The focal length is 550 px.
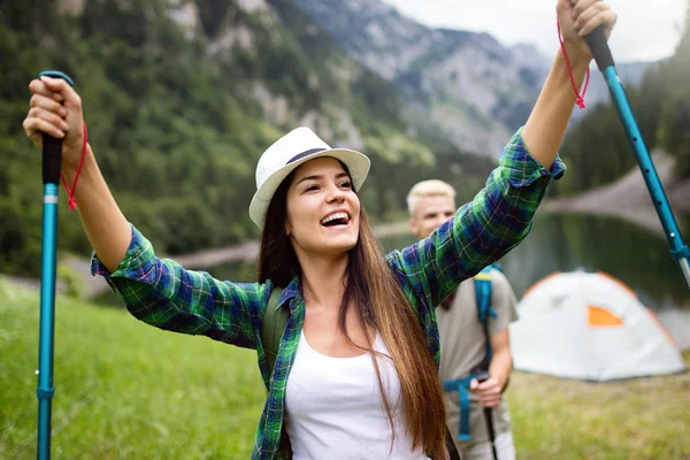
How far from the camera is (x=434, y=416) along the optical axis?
176 centimetres

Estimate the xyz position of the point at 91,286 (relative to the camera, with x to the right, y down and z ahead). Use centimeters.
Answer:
(-1845, 414, 4022)

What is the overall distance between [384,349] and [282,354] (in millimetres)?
325

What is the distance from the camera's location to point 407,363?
1711mm

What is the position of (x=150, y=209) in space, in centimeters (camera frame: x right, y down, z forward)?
(-2469, -255, 7000)

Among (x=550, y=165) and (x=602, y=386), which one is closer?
(x=550, y=165)

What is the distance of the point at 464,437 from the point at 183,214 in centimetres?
7119

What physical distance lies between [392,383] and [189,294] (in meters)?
0.72

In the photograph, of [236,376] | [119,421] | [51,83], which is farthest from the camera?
[236,376]

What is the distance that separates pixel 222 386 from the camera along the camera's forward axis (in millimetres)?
7668

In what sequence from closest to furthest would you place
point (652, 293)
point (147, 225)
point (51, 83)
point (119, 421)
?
point (51, 83) → point (119, 421) → point (652, 293) → point (147, 225)

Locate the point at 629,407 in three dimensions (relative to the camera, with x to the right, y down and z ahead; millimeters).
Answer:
(3688, 2302, 7160)

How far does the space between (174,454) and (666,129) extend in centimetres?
5415

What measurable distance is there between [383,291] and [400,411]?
380 mm

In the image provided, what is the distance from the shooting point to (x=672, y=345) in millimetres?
9000

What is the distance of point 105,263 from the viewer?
1.66m

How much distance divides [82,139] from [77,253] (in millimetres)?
48984

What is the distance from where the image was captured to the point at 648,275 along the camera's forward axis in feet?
96.7

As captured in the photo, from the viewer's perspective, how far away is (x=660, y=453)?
5.38 metres

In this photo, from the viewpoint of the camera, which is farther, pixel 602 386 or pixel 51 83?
pixel 602 386

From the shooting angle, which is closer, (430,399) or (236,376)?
(430,399)

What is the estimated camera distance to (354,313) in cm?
188

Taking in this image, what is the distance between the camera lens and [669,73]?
166 feet
